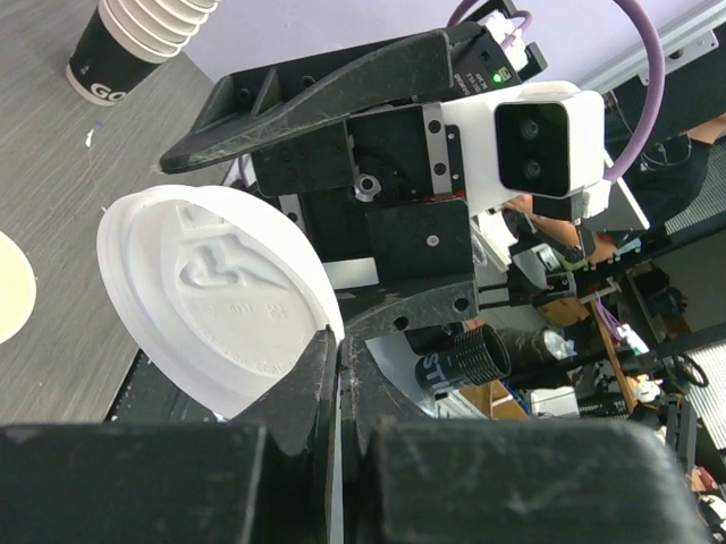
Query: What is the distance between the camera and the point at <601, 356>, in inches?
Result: That's 131.7in.
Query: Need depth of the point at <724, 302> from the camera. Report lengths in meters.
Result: Roughly 3.995m.
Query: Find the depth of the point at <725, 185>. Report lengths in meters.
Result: The point at <725, 185> sits about 4.231m away.
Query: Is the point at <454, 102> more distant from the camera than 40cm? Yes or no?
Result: no
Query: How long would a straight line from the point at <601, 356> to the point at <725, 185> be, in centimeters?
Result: They're about 214.5cm apart.
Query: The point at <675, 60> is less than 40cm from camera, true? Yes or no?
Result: no
